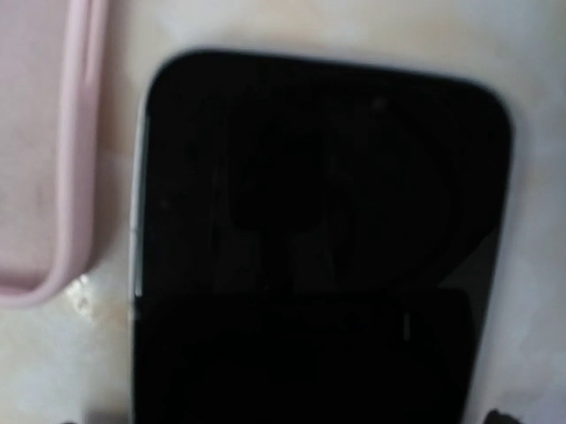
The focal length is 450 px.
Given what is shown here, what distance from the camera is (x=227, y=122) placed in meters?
0.085

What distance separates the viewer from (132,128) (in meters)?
0.088

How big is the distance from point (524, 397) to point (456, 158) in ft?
0.208

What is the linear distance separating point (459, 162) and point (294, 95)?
36 mm

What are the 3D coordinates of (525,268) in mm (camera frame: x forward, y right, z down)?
(95, 57, 13)

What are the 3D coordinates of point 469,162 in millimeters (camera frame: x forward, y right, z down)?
(87, 39, -10)

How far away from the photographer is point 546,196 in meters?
0.093

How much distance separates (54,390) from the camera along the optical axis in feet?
0.311

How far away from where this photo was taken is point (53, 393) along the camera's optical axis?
0.095 m

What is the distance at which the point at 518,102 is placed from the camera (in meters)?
0.091

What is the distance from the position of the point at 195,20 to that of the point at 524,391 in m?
0.115

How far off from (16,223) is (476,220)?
0.098m

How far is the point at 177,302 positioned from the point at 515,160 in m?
0.079

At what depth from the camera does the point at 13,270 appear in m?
0.091

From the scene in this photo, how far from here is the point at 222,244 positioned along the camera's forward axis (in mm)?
88

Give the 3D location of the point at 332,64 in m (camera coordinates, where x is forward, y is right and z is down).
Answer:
(0.084, 0.010, -0.028)

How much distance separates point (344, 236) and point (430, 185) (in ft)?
0.066

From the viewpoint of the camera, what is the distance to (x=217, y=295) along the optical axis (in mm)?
89
